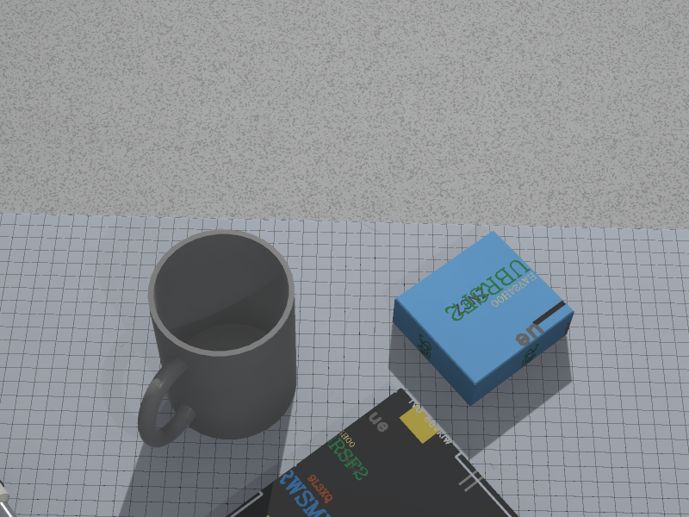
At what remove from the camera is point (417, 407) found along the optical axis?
770 millimetres

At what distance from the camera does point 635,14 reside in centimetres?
210.6

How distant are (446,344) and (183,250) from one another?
0.17 m

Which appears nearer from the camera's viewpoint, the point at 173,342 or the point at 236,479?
the point at 173,342

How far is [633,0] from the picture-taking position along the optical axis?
2120 millimetres

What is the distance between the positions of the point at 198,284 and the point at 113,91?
1288 millimetres

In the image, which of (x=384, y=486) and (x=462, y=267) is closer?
(x=384, y=486)

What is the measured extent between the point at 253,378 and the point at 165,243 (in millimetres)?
161

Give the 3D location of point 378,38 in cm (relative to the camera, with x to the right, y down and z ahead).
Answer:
(5.2, -33.6, 207.1)

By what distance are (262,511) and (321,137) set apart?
1.27m

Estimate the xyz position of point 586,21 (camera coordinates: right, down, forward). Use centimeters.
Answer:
(37.5, -36.5, 209.6)

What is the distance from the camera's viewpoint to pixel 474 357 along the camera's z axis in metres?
0.78

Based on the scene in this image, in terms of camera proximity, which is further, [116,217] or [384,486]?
[116,217]

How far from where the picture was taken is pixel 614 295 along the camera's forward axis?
2.762 feet

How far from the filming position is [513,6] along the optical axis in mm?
2109

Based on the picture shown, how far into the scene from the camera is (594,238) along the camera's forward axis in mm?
863

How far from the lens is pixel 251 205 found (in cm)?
190.7
